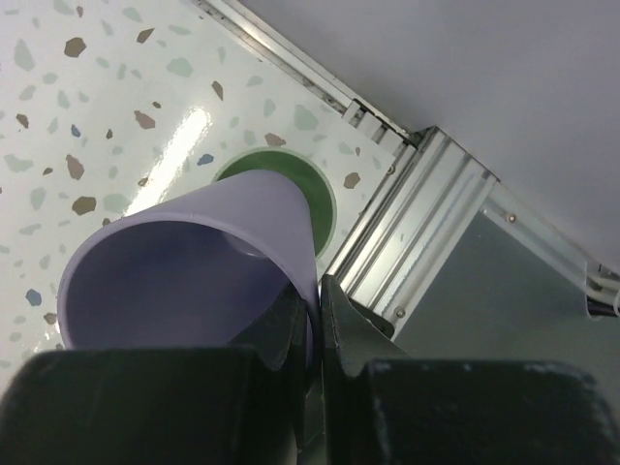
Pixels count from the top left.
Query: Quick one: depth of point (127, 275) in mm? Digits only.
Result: 150
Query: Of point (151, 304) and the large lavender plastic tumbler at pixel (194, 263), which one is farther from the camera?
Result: large lavender plastic tumbler at pixel (194, 263)
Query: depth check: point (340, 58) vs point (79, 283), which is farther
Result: point (340, 58)
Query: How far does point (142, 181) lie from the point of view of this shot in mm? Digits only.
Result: 351
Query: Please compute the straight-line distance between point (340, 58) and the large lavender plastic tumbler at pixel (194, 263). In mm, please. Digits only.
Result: 270
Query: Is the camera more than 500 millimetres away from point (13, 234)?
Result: No
